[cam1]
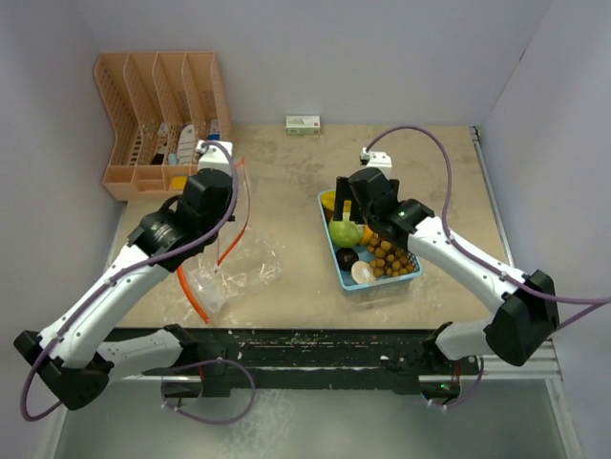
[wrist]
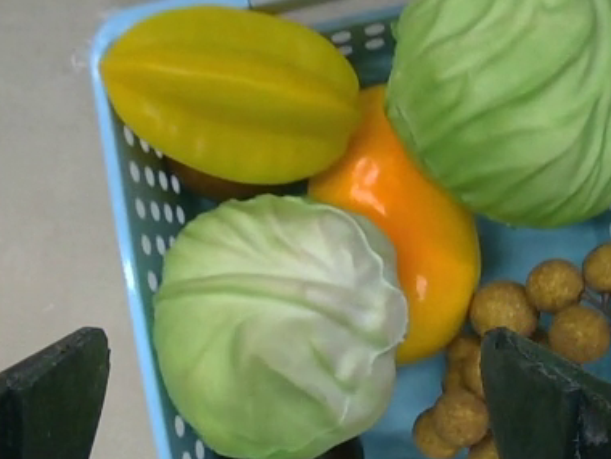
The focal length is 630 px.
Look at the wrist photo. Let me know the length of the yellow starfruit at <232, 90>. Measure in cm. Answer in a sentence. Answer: I'd guess 9.4 centimetres.
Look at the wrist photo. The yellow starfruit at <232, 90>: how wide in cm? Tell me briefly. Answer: The yellow starfruit at <232, 90>: about 6.1 centimetres.
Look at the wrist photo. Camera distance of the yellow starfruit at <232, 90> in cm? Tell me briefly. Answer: 22.0 centimetres.
